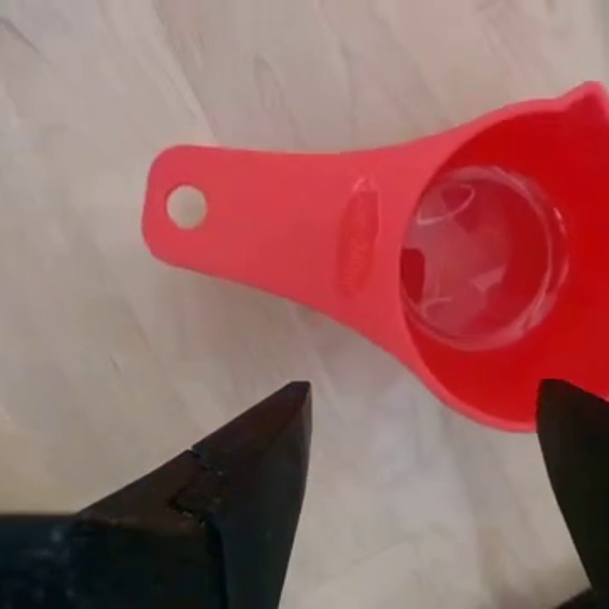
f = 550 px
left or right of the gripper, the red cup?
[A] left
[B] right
[B] right
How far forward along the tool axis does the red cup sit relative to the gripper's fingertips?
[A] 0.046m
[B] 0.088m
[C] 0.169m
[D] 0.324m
[B] 0.088m
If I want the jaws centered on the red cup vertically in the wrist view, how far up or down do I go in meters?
Up 0.012m.
